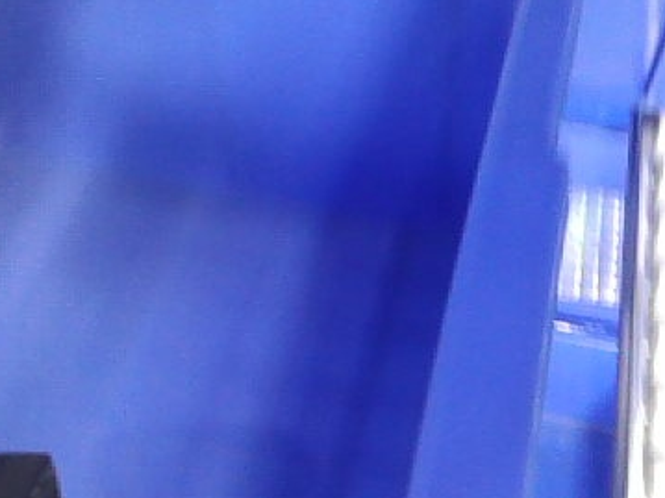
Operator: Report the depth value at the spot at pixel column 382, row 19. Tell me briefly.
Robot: Around 34.0 cm.
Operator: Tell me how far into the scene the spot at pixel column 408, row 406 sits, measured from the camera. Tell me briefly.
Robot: Approximately 36.1 cm.
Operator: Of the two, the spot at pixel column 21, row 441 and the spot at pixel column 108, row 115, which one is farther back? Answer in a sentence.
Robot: The spot at pixel column 108, row 115 is further.
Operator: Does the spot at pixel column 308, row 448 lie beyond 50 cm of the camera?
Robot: no
